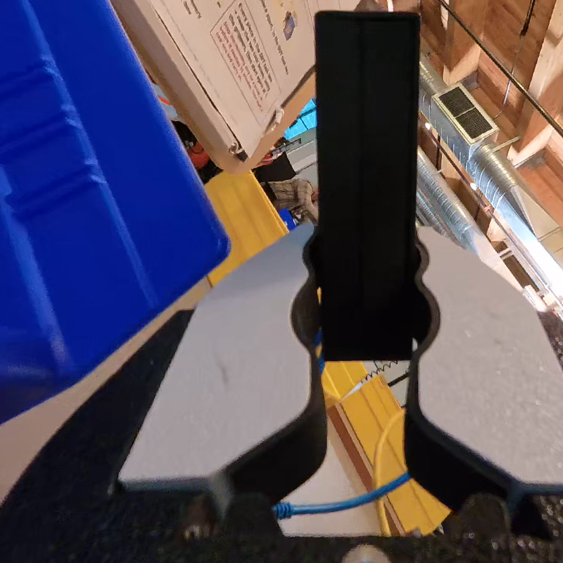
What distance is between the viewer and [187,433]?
7.3cm

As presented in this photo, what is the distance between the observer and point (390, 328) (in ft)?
0.37

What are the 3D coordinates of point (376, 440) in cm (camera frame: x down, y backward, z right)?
(30.8, -85.8, 19.3)

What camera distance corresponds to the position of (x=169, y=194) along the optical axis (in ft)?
0.47

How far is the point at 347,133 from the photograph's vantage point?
0.334ft

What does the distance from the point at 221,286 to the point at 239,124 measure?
39.0 cm

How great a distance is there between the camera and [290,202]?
13.870 ft

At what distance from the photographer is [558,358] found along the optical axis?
0.241 feet

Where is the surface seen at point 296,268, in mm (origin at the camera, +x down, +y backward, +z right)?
(-3, -107, 5)

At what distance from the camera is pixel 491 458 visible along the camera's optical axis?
0.199 feet

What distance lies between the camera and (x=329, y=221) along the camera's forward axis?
0.356 ft

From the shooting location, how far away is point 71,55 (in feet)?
0.55

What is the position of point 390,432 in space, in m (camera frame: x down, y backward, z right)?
(0.292, -0.850, 0.220)

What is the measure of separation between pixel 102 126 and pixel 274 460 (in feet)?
0.42
